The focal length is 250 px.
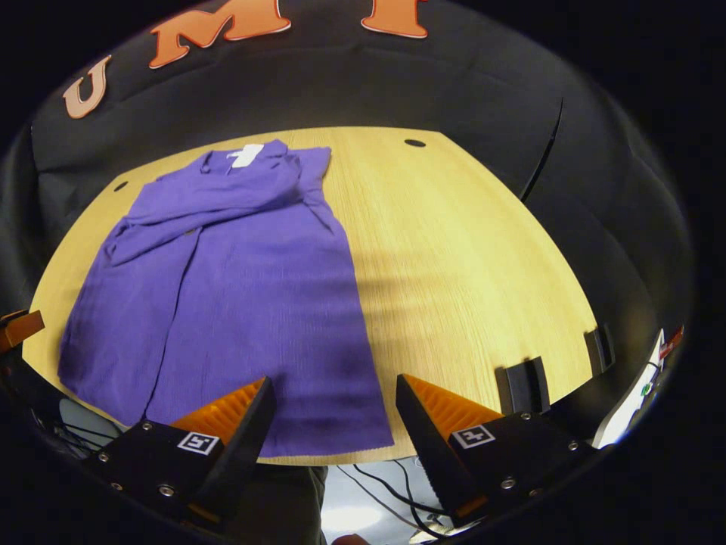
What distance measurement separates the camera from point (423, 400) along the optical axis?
4.31 inches

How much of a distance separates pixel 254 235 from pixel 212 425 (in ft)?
0.770

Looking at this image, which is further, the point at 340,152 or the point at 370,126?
the point at 370,126

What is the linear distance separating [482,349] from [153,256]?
40.0 centimetres

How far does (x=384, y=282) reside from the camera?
0.246m

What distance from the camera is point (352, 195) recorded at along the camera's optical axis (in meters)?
0.342

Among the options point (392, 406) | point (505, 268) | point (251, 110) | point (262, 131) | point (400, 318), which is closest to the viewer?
point (392, 406)

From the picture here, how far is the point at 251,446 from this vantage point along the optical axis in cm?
7.6

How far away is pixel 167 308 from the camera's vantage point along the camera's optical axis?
0.612 feet

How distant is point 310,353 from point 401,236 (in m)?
0.188

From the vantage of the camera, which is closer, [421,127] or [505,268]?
[505,268]

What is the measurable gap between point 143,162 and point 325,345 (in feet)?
2.860

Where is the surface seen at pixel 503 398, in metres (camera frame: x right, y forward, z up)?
(0.140, 0.173, -0.132)

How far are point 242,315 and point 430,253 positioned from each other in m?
0.218

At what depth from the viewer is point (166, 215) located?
25.8cm

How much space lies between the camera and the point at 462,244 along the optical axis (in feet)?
0.972

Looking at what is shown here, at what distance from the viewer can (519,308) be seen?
0.242 metres

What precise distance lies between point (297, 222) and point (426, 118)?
0.590 m

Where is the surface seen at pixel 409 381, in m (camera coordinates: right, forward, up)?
(0.031, 0.132, -0.074)

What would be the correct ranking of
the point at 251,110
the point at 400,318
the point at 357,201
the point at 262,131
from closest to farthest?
the point at 400,318
the point at 357,201
the point at 251,110
the point at 262,131

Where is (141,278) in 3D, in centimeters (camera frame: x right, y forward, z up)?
(-26.5, 20.1, -0.6)

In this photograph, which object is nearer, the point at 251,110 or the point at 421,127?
the point at 251,110

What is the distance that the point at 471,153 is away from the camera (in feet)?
2.138
